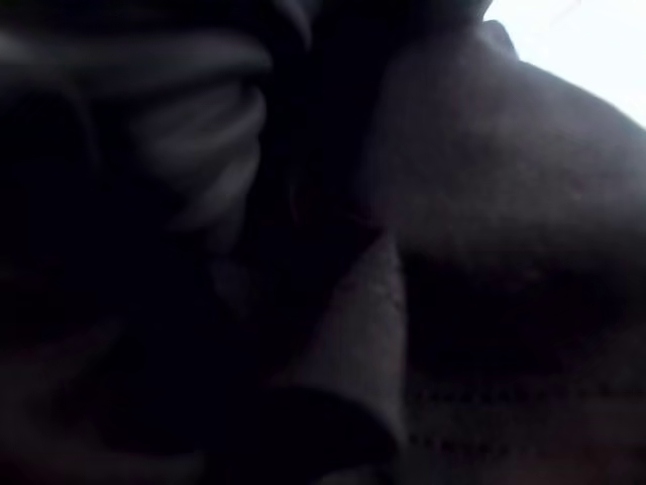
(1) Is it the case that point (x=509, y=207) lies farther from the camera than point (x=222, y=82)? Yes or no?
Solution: Yes
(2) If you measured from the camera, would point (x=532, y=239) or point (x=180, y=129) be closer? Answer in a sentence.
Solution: Point (x=180, y=129) sits closer.
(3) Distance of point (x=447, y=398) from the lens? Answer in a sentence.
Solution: I'd say 90 millimeters.
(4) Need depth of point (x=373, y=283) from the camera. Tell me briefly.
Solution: About 77 millimeters.
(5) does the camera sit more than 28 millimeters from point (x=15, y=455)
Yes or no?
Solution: Yes
